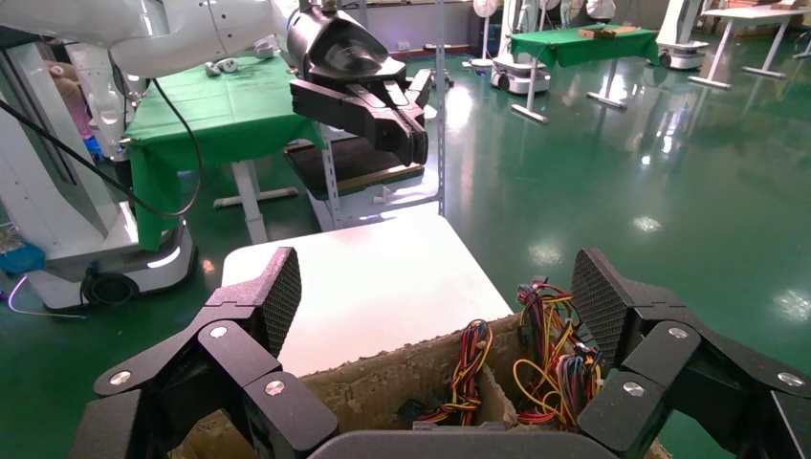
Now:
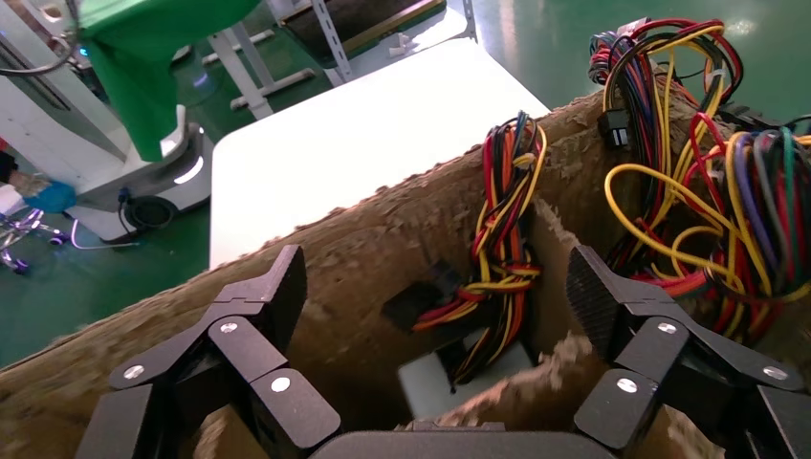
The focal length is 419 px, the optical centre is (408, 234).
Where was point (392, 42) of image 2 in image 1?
[376, 191]
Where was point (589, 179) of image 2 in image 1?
[511, 355]
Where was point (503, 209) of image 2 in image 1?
[468, 368]
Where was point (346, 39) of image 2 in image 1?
[339, 181]
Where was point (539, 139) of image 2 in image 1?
[489, 334]
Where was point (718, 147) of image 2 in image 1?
[564, 357]
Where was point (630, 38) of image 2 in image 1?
[536, 292]
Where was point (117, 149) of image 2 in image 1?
[102, 225]
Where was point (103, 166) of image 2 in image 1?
[83, 238]
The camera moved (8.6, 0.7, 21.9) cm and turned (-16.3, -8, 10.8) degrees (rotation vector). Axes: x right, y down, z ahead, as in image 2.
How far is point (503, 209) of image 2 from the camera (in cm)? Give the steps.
Same point in image 1: (468, 368)
Lens distortion: small
Corrected for the turn = (468, 368) rotated by (16.3, 8, -10.8) degrees = (538, 229)
Parallax in x = 538 − 503 = 35 px
Pixels from centre = 538 − 408 = 130 px
Depth = (focal length × move right − pixels from centre × move ahead) / parallax = (419 × 8.6 − 130 × 21.9) / 35 = (3603.4 − 2847) / 35 = 756.4 / 35 = 21.6 cm
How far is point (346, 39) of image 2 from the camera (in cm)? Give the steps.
Same point in image 1: (339, 181)
Lens distortion: small
Corrected for the turn = (339, 181) rotated by (16.3, 8, -10.8) degrees = (374, 64)
Parallax in x = 374 − 346 = 28 px
Pixels from centre = 374 − 408 = -34 px
Depth = (focal length × move right − pixels from centre × move ahead) / parallax = (419 × 8.6 − (-34) × 21.9) / 28 = (3603.4 − (-744.6)) / 28 = 4348 / 28 = 155.3 cm
